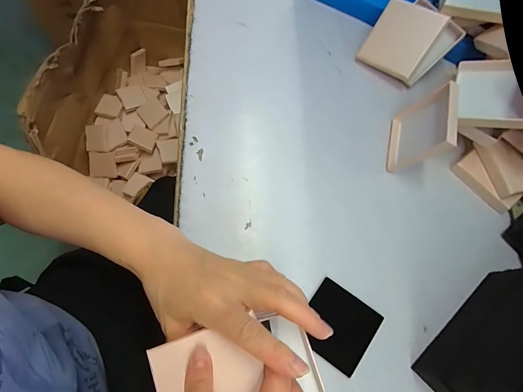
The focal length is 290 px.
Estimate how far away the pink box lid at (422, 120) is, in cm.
32.8
